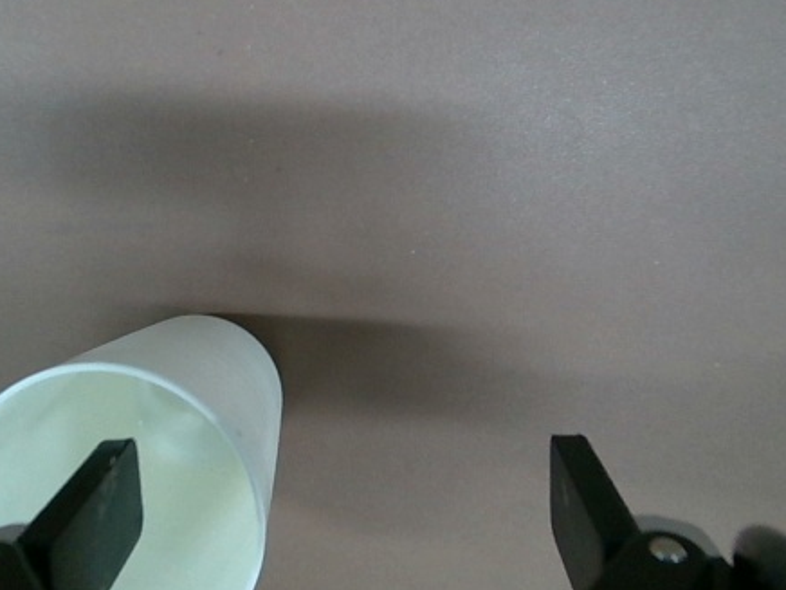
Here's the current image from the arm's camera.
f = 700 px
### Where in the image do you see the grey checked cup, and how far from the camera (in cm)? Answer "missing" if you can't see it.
missing

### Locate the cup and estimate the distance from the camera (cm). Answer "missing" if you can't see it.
<181, 453>, 24.0cm

